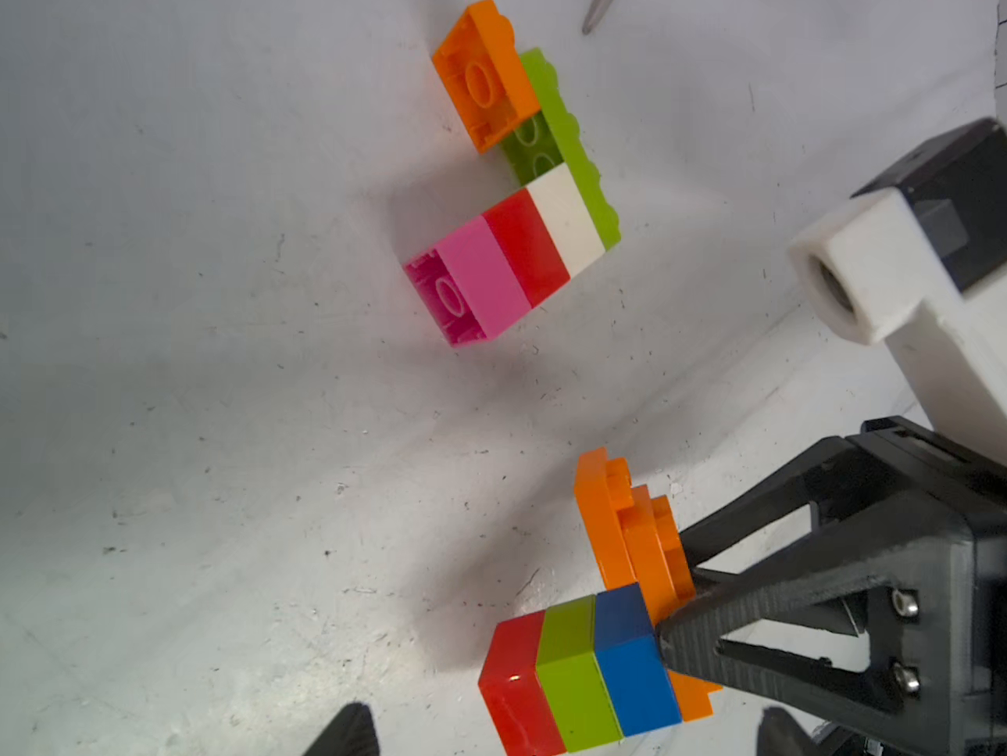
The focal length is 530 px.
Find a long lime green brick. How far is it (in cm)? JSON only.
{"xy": [569, 674], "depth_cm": 15.6}
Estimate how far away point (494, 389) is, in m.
0.202
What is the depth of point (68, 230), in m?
0.130
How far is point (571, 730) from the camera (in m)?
0.161
